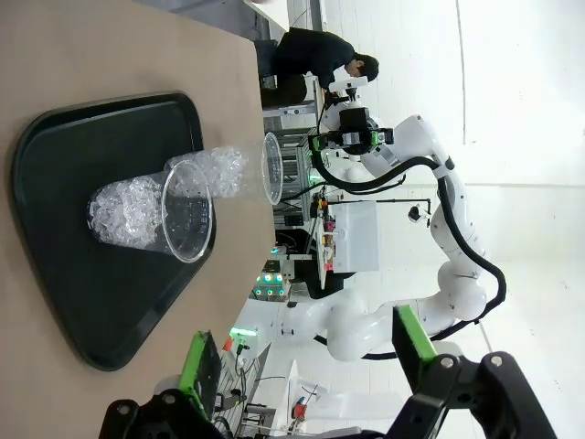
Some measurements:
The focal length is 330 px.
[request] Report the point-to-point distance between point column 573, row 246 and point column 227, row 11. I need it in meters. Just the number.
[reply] 5.30
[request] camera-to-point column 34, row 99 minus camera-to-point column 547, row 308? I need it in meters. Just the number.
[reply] -2.76
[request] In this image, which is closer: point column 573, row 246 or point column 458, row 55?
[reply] point column 458, row 55
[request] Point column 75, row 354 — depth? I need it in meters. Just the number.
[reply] 0.26
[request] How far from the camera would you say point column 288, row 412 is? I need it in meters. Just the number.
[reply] 1.14
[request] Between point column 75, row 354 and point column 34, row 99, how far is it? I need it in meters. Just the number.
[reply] 0.24
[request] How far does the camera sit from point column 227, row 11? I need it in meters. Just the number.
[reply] 2.59
